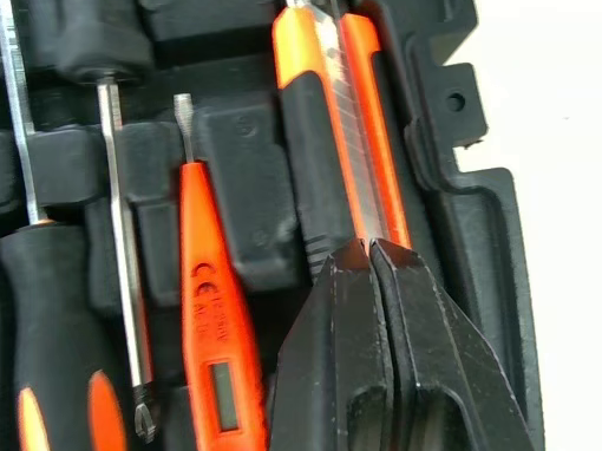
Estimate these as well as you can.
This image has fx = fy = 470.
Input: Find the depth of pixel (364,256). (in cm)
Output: 9.0cm
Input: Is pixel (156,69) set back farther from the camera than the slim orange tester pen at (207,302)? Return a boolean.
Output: True
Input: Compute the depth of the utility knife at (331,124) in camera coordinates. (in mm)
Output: 116mm
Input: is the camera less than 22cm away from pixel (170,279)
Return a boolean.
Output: True
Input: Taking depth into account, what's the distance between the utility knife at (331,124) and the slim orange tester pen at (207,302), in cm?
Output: 5.4cm
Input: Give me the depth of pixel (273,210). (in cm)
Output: 11.7cm
